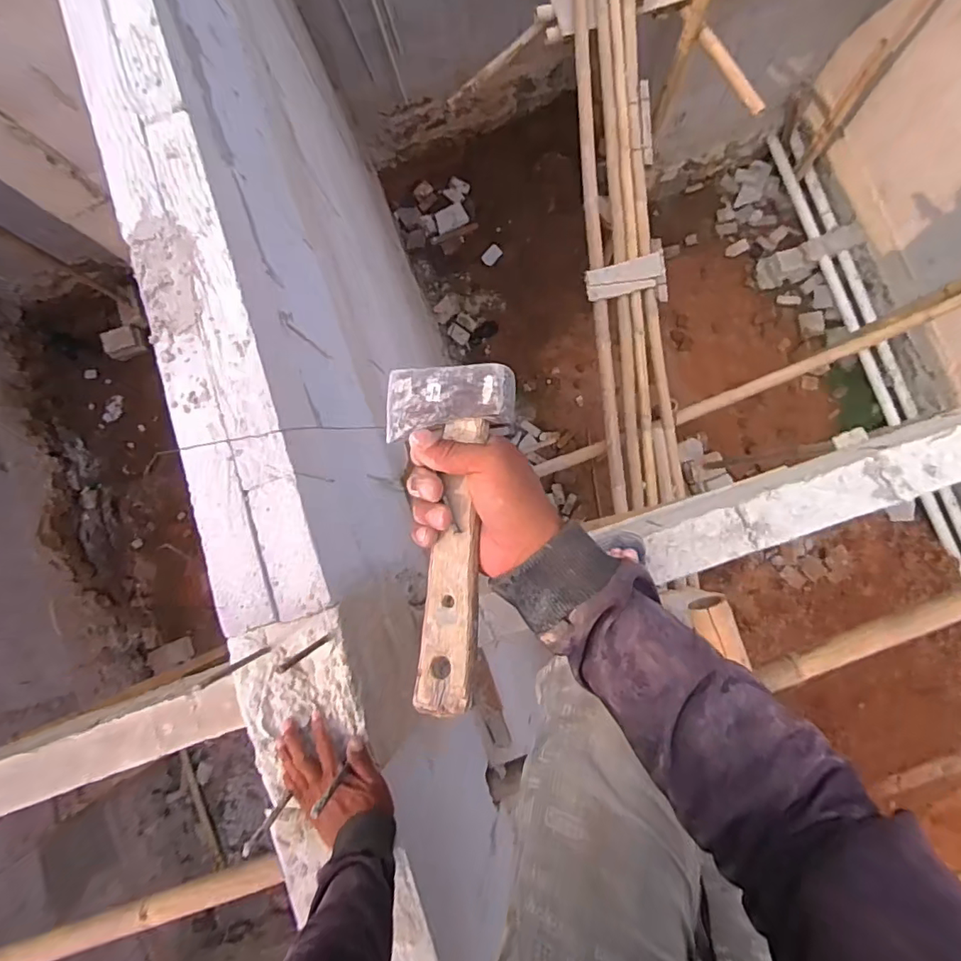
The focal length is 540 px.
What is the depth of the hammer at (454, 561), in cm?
35.9
